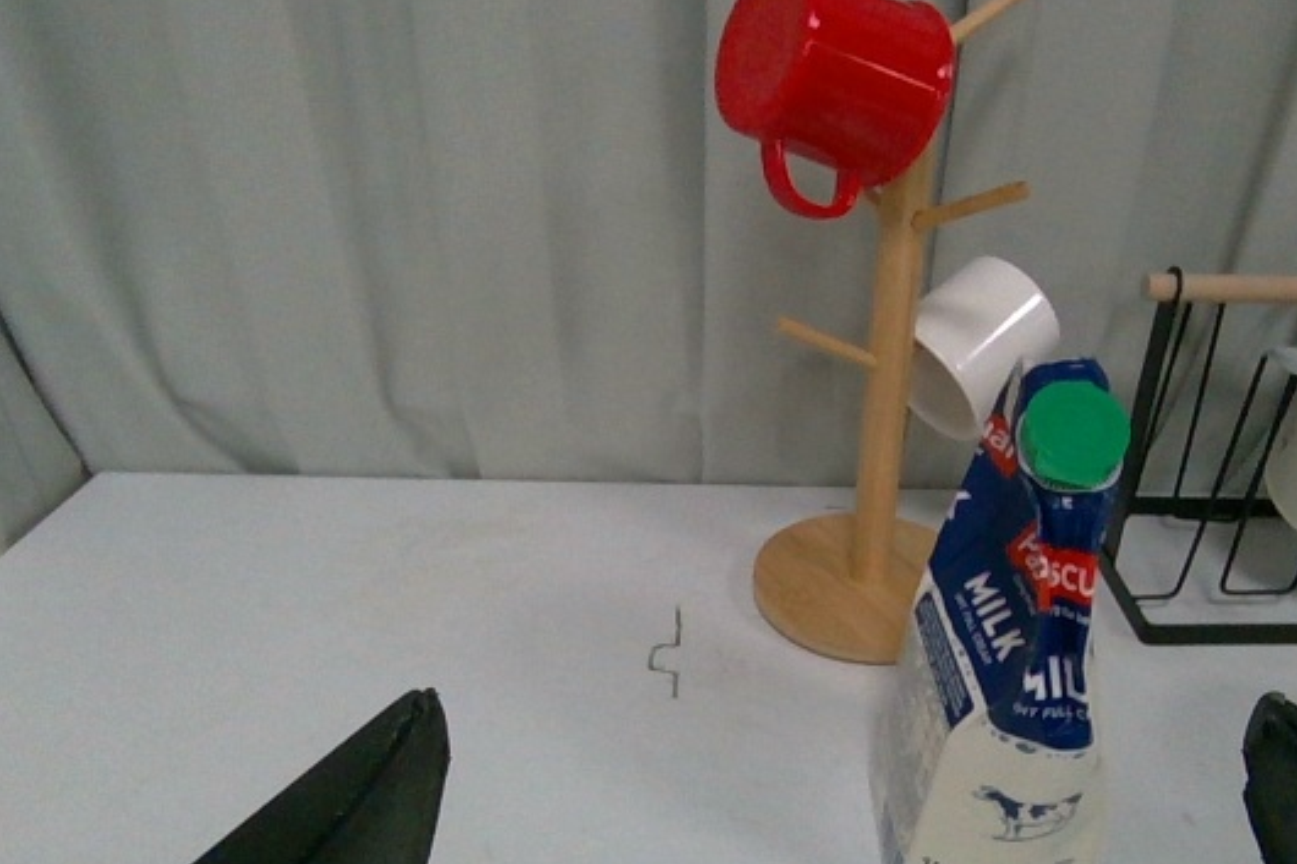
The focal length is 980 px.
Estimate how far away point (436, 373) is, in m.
0.59
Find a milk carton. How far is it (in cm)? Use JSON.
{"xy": [987, 767], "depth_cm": 31.6}
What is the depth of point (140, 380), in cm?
58.5
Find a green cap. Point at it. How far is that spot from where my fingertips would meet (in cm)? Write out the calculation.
Where the fingertips would meet: at (825, 701), depth ≈ 10.2 cm
Green cap: at (1073, 419), depth ≈ 28.0 cm
Ahead = object depth - fingertip depth = 28.0 - 10.2 = 17.8 cm
Right of the fingertips ≈ 8.7 cm
Down from the fingertips ≈ -4.3 cm
Total distance = sqrt(ahead^2 + right^2 + down^2) = sqrt(17.8^2 + 8.7^2 + (-4.3)^2) = 20.3 cm
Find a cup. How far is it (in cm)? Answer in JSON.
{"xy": [833, 69], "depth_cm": 35.3}
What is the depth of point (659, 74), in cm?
48.2
